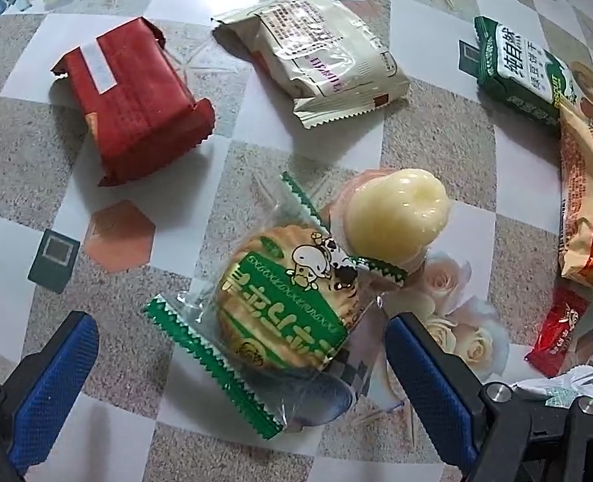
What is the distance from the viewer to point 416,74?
0.17 m

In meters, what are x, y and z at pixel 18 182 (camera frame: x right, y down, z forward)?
(-0.127, -0.025, 0.133)

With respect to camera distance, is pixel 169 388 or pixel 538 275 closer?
pixel 169 388

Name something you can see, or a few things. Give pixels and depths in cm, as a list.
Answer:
- biscuit [284,305]: 12.1 cm

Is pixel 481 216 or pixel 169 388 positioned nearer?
pixel 169 388

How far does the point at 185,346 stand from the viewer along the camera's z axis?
116 mm

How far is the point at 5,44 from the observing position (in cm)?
14.2

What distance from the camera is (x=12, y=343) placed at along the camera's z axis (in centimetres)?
12.1

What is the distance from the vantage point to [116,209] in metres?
0.14

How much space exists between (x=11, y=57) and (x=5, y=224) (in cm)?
10.2

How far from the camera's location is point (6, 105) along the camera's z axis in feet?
0.45

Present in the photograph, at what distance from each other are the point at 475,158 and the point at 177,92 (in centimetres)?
14.4

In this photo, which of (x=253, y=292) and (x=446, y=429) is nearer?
(x=446, y=429)

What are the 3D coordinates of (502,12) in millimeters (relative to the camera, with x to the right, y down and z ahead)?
(157, -157, 198)

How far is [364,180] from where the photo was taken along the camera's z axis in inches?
6.23

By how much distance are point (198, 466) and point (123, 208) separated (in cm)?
11.2

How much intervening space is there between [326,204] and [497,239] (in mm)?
90

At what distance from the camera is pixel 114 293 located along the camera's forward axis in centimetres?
13.3
